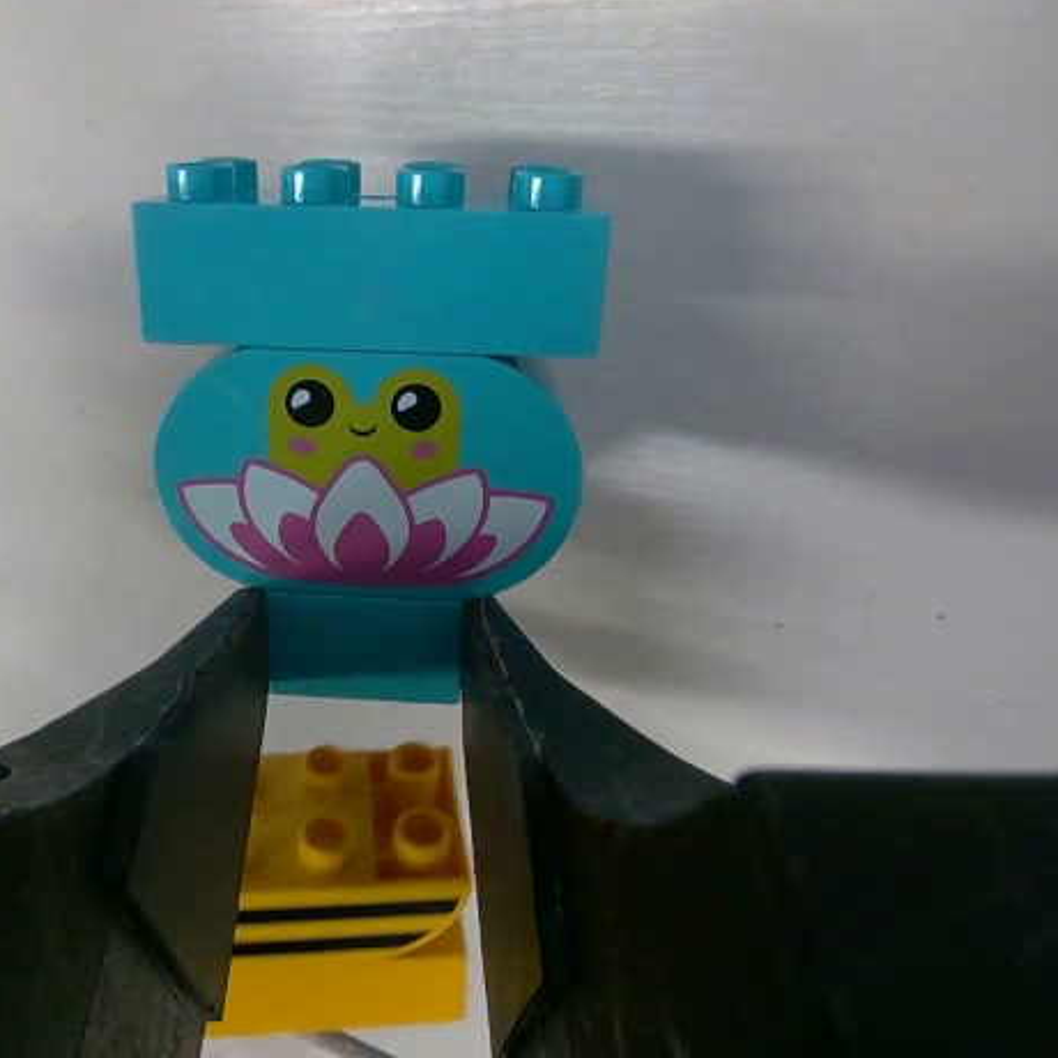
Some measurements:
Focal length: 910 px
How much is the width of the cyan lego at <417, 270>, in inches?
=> 0.8 inches
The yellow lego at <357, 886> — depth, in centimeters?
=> 14.9 centimeters
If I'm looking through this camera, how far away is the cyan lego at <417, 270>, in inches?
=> 4.7 inches
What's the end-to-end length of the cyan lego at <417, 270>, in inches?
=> 2.5 inches
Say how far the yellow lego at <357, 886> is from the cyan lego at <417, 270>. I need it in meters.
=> 0.099 meters
